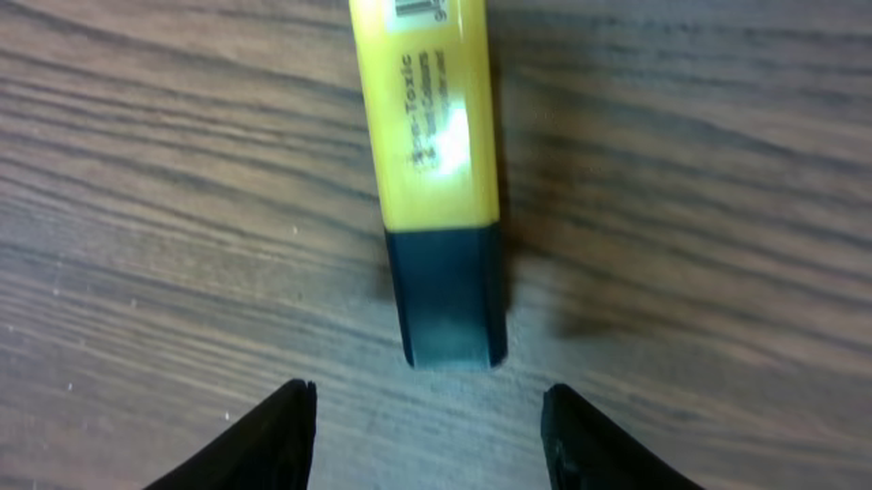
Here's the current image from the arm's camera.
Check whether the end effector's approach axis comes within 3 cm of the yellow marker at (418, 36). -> No.
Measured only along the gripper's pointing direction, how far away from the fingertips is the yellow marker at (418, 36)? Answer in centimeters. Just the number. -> 1.2
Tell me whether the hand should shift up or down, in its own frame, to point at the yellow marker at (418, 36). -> up
